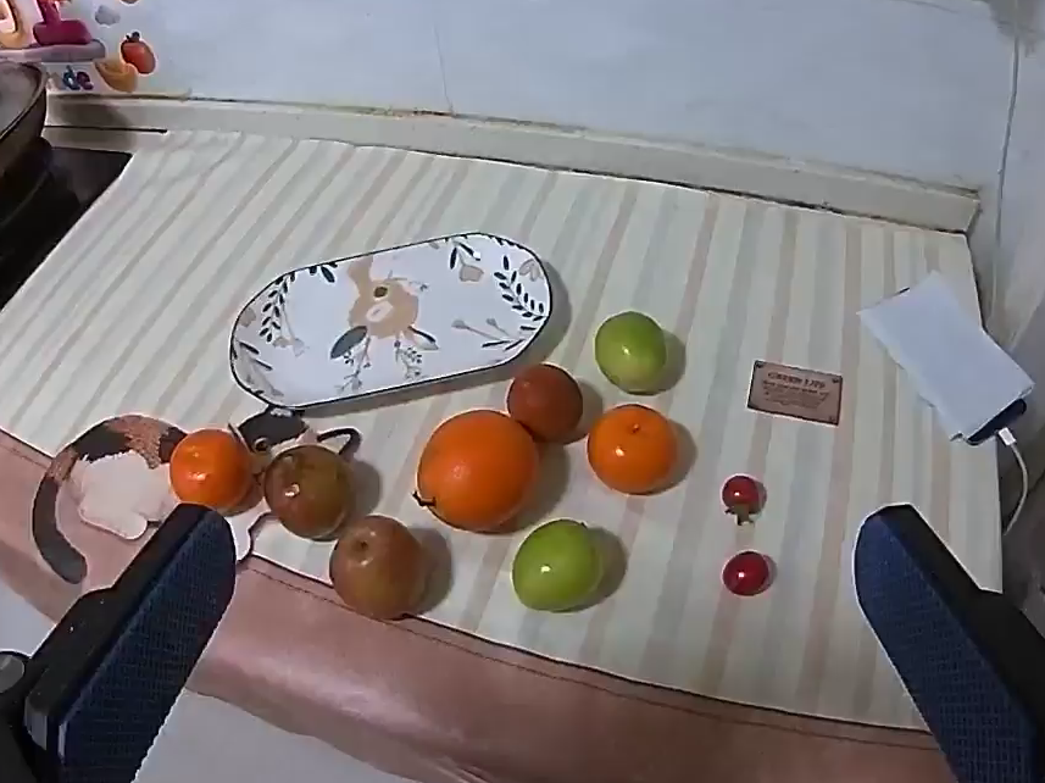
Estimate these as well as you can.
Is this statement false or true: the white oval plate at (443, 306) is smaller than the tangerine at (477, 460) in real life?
false
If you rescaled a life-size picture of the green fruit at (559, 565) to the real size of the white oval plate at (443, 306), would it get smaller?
no
